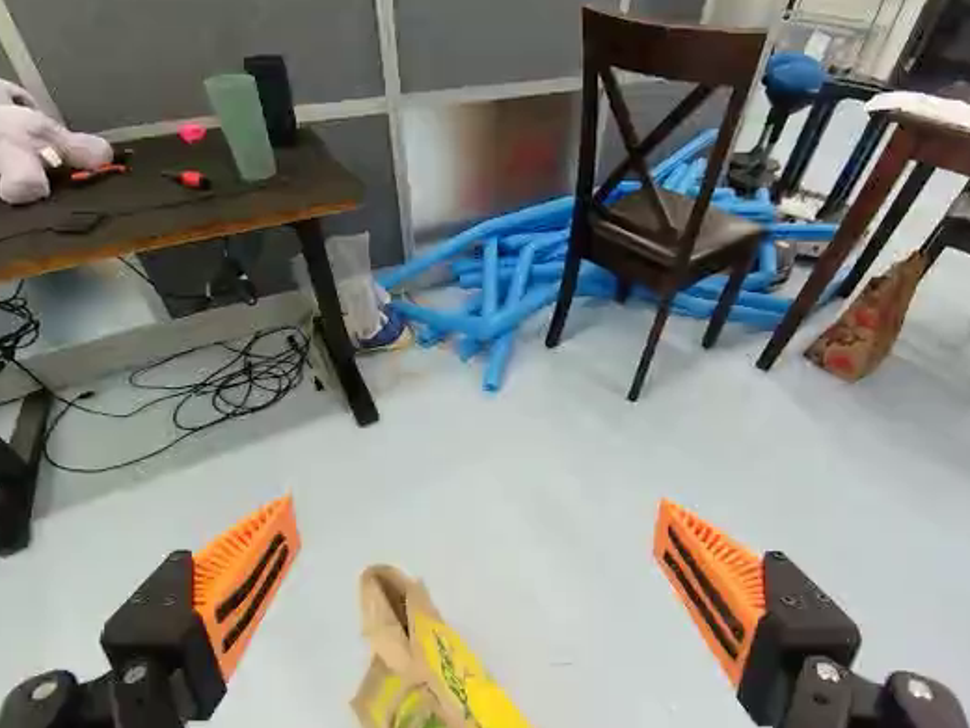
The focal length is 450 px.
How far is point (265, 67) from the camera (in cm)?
93.9
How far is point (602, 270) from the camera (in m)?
1.75
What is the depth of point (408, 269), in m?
1.66
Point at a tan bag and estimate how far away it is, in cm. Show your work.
Pixel: (851, 349)
Endpoints: (828, 372), (926, 267)
Size in the image = √((926 − 828)² + (372 − 267)²) = 144 px
True size ≈ 48.0 cm
Distance from the camera = focal length × true size ÷ size in the image = 450 × 48.0 ÷ 144 = 150.0 cm
